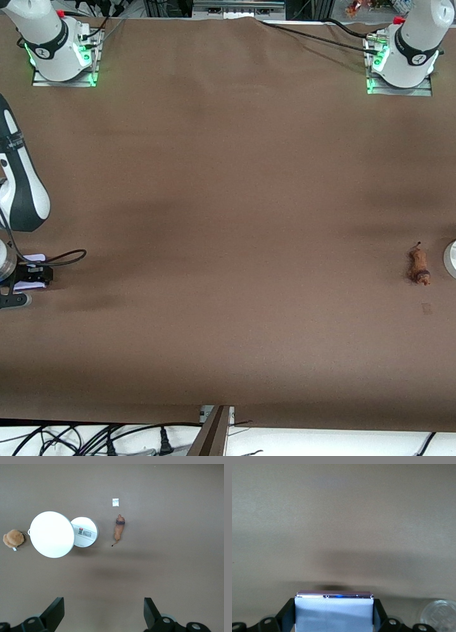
Of the surface at 384,620 and the phone at 334,616, which has the smaller depth?
1) the phone at 334,616
2) the surface at 384,620
-> 2
Give me the range from the camera to the surface at 280,552.
1) 7.1 inches
2) 4.4 inches
-> 1
Tell me by how much the surface at 418,504 is farther from the camera than the surface at 310,615.
1) 1.0 inches
2) 0.5 inches
3) 2.0 inches
-> 3
how far is it the surface at 384,620 to the surface at 391,557
1) 1.8 inches
2) 0.9 inches
3) 3.8 inches
4) 7.7 inches
-> 3
